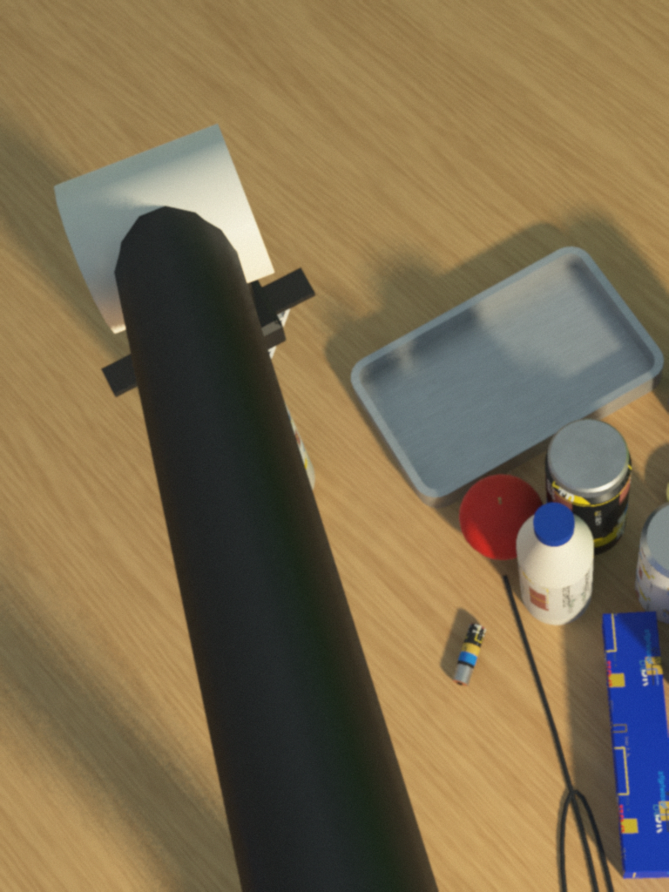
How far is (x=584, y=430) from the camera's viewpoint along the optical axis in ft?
3.56

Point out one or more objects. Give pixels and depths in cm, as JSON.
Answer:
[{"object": "box", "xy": [638, 741], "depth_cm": 109.5}, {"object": "tray", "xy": [505, 375], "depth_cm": 127.3}]

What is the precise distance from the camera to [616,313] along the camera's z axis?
127.2 centimetres

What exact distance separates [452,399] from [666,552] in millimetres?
280

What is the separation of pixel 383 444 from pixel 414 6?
1.596ft

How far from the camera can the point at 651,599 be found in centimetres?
113.2

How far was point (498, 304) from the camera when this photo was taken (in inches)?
51.28

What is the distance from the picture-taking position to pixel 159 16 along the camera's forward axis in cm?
150.2

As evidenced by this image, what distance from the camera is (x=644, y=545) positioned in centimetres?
107.2

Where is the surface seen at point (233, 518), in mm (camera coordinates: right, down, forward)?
(-37, 26, 520)

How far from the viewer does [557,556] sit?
1056 millimetres

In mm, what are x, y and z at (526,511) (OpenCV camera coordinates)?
(156, 53, 1159)

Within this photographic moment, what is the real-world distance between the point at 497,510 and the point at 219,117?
53.6cm

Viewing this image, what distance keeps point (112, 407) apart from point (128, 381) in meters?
0.49

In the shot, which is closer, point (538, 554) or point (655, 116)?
point (538, 554)

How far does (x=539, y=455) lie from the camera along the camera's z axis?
1.24 meters

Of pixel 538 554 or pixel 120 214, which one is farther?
pixel 538 554
